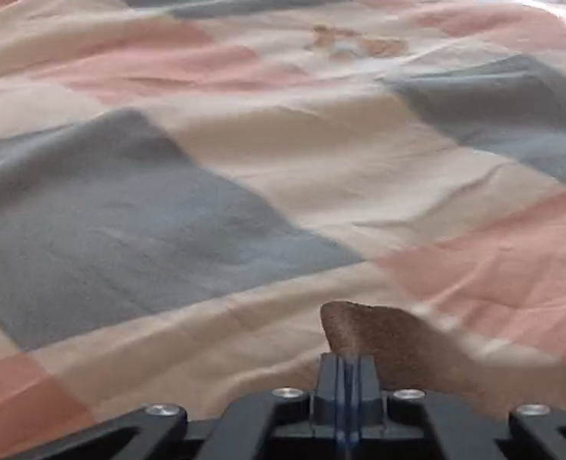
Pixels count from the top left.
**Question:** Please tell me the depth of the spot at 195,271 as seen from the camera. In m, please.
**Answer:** Depth: 0.217 metres.

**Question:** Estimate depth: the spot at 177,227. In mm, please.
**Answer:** That's 231 millimetres.

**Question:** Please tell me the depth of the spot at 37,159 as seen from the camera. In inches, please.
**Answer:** Around 9.5 inches.

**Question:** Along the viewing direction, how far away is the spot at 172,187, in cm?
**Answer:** Roughly 24.7 centimetres.

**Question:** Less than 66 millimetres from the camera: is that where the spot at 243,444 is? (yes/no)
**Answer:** No.

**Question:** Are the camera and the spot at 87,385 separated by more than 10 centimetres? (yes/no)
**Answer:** Yes.

